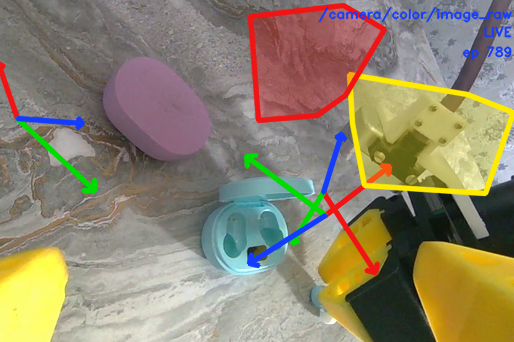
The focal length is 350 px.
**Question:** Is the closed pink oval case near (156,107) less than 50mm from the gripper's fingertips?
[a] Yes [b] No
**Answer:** b

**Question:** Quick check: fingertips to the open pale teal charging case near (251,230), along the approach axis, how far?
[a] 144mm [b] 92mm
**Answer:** b

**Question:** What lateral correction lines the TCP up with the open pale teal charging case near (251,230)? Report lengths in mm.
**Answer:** Right: 8mm

